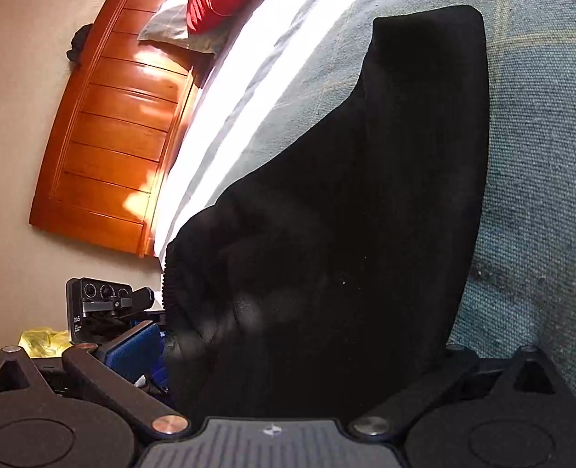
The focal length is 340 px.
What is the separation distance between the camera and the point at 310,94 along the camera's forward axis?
0.902 feet

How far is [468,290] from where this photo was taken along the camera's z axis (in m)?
0.11

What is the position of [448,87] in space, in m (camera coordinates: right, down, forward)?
(0.062, -0.056, 0.112)

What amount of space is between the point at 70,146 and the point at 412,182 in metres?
1.39

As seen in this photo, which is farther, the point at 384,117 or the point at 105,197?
the point at 105,197

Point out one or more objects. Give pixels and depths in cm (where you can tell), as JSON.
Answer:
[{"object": "orange wooden headboard", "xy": [110, 115], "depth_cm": 115.7}, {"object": "blanket", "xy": [569, 161]}, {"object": "black garment", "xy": [353, 216], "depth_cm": 14.8}, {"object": "grey pillow", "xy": [174, 19], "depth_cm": 107.4}]

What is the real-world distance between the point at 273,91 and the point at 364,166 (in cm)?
26.7

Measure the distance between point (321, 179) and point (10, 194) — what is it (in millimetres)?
1506

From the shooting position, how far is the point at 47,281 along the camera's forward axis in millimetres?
1197

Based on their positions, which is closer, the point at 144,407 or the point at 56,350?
the point at 144,407

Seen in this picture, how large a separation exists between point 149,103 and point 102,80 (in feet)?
0.77

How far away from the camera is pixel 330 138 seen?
177mm

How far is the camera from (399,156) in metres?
0.13

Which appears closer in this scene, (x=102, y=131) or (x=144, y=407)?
(x=144, y=407)

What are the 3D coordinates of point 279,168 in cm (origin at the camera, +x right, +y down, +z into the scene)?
(-0.5, -4.1, 21.2)

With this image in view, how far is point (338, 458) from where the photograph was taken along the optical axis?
0.161 feet

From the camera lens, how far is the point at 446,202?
0.11 m

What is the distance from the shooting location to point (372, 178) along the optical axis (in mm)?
143
